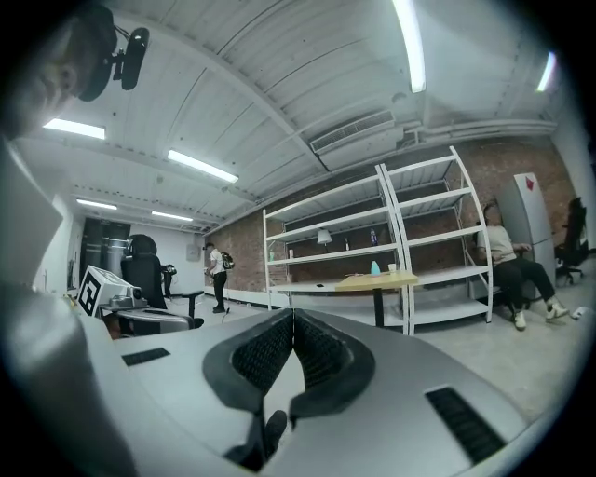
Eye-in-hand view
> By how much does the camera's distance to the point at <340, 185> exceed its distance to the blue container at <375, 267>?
About 4.1 feet further away.
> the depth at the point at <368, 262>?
About 6.6 feet from the camera.
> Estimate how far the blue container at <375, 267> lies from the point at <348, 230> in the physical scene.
About 3.8 feet, straight-line.
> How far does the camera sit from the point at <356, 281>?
The depth is 3.6 feet.
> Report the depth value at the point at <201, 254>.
Around 17.6 feet.
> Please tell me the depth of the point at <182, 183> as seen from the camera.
Its depth is about 8.3 feet.
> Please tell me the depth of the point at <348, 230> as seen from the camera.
Somewhere near 7.3 feet.
